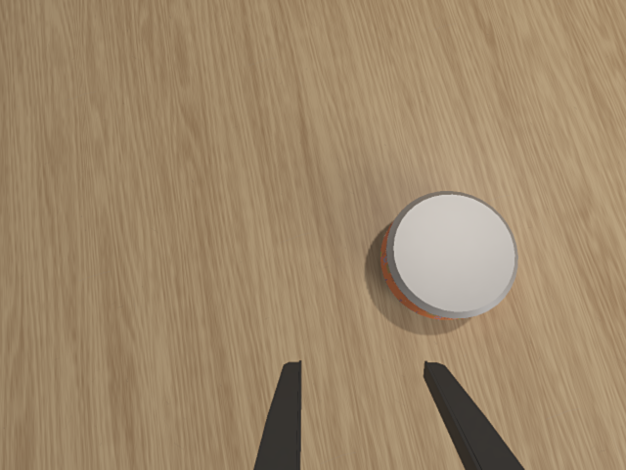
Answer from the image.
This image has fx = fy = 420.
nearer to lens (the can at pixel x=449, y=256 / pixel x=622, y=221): The can at pixel x=449, y=256.
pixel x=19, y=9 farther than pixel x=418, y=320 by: 2.4 in.
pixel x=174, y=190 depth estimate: 12.6 in.
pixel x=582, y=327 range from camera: 11.6 in.
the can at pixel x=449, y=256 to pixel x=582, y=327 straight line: 4.5 in.
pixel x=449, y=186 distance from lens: 12.6 in.
